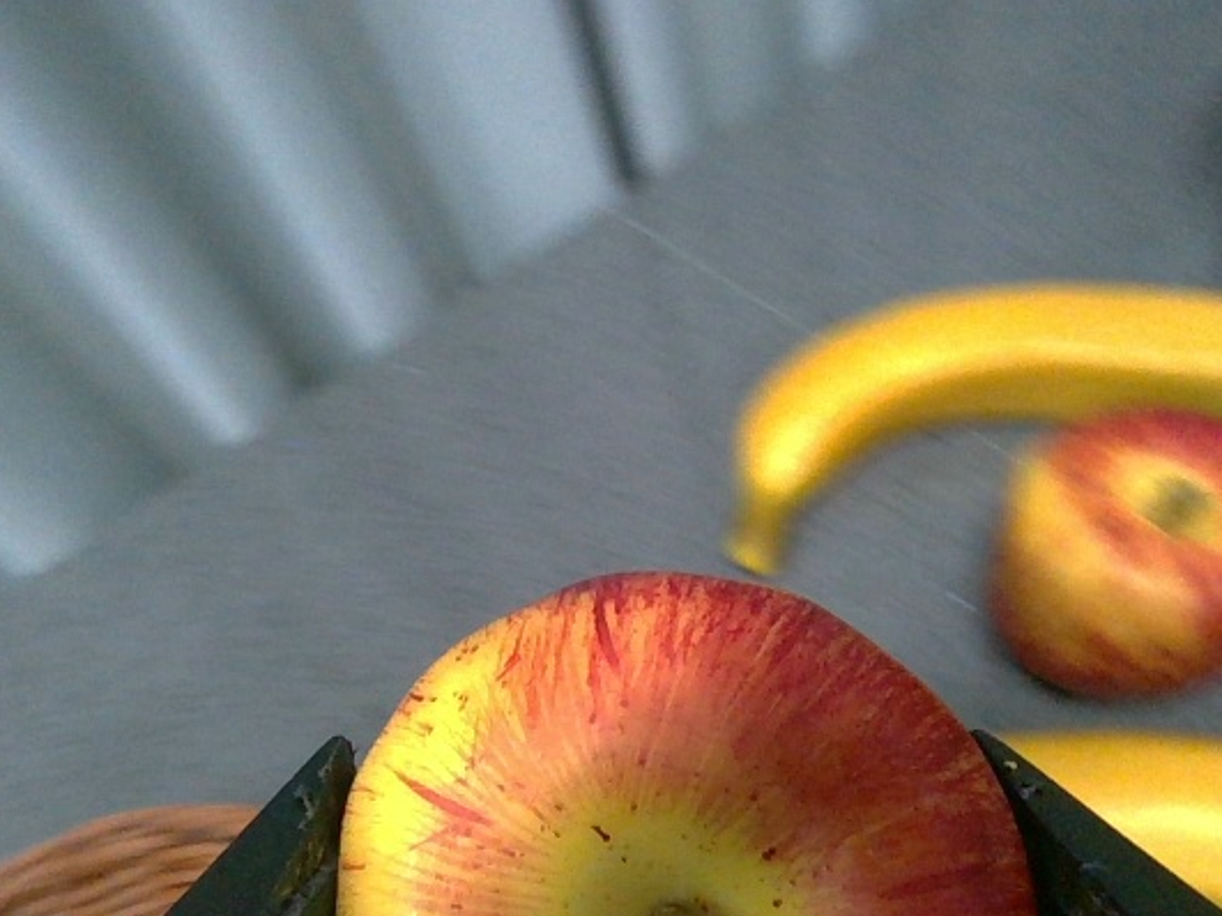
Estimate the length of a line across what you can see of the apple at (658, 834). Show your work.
Real size ≈ 5.8 cm
Endpoints: (344, 834), (1018, 834)
Size in pixels = 1018 − 344 = 674 px
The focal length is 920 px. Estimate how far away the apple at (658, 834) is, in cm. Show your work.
Depth = focal length × real size / size in pixels = 920 × 5.8 / 674 = 7.9 cm
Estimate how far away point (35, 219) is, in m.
0.351
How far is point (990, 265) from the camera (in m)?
0.338
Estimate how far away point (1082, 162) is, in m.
0.355
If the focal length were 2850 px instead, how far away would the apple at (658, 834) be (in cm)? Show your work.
Depth = focal length × real size / size in pixels = 2850 × 5.8 / 674 = 24.5 cm
